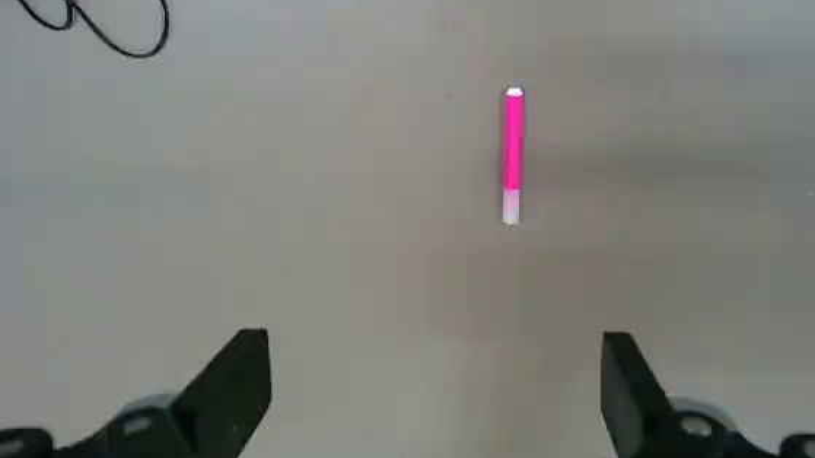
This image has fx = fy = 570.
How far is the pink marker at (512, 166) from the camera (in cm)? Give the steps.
Physical span ~ 13.3 cm
Endpoints: (510, 224), (515, 88)
Span in pixels = sqrt((515 - 510)**2 + (224 - 88)**2) = 136 px
Depth = focal length * physical span / span in pixels = 570 * 13.3 / 136 = 55.7 cm
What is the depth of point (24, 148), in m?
0.549
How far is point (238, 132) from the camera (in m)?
0.546
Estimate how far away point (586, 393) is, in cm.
61.4
